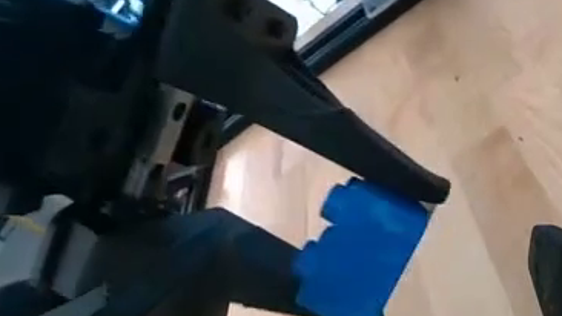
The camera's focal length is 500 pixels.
How much farther the spot at (238, 149) is than the spot at (533, 164) from the camera: 36.0cm.
The depth of the spot at (249, 292) is 12.4cm.
The segment joining the spot at (515, 28) and the spot at (238, 149) has a length of 37.7cm.
Relative to the camera, the spot at (214, 17) sits at a depth of 12.2cm.
Relative to the camera, the spot at (530, 74) sits at a depth of 36.7cm.
From the lens, the spot at (344, 42) is about 61.9cm away.
The spot at (515, 28) lies at roughly 41.8cm from the camera.
